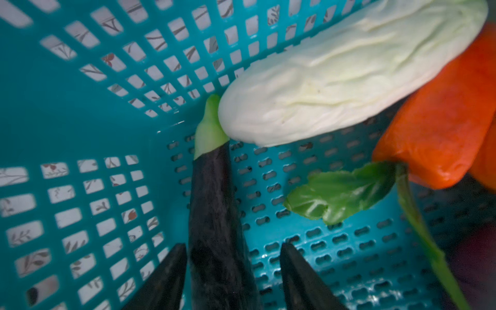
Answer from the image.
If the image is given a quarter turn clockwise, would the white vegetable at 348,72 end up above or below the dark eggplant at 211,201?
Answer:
Below.
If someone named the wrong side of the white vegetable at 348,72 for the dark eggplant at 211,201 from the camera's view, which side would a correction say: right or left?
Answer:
Left.
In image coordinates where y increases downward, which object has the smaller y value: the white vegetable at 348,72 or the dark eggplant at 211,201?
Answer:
The white vegetable.
